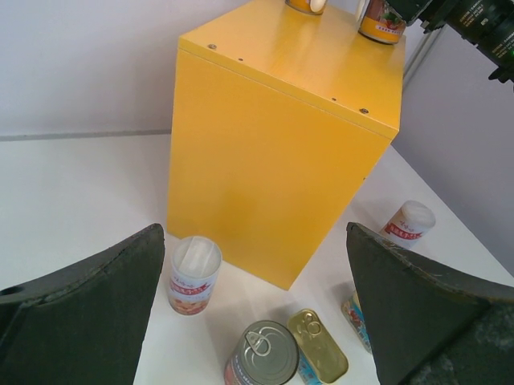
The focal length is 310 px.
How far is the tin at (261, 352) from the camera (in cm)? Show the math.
Actual size ≈ 7.8 cm
Endpoints: (233, 352), (298, 352)
Size in pixels = 298 - 233 = 65 px
Depth = focal length * actual size / size in pixels = 310 * 7.8 / 65 = 37.2 cm
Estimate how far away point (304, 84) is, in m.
0.311
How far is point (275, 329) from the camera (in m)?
0.385
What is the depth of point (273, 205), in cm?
42.0
